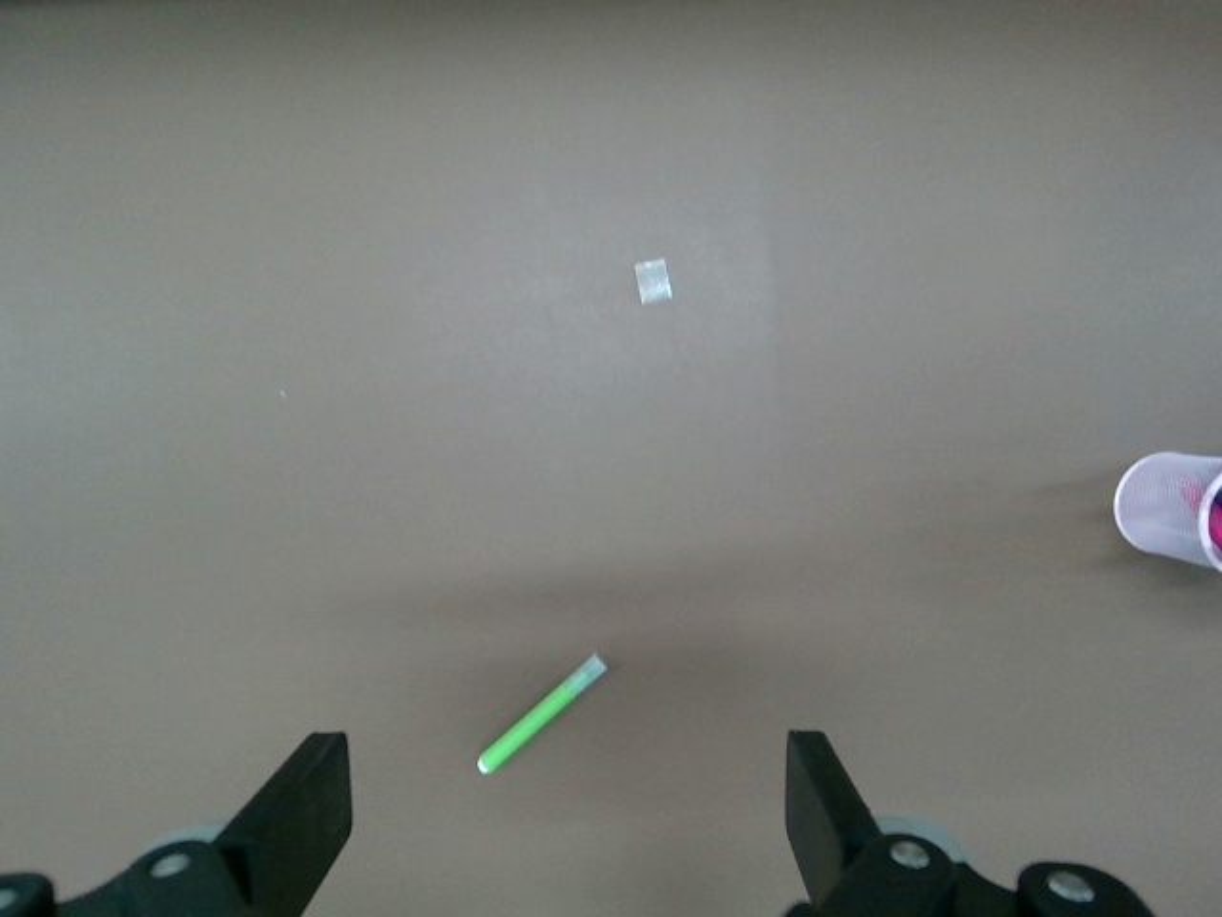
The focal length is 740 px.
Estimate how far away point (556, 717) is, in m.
0.60
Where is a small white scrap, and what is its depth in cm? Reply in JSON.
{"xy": [655, 281], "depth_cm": 57.5}
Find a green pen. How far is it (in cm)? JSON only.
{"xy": [539, 715], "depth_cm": 59.3}
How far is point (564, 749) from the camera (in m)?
0.60
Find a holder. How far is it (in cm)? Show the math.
Location: (1165, 509)
Edges: (1167, 453), (1167, 556)
Size in the image = 556 − 453 = 103 px
Actual size ≈ 8.0 cm
Distance from the camera = focal length × actual size / size in the image = 740 × 8.0 / 103 = 57.5 cm
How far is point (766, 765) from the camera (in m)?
0.61
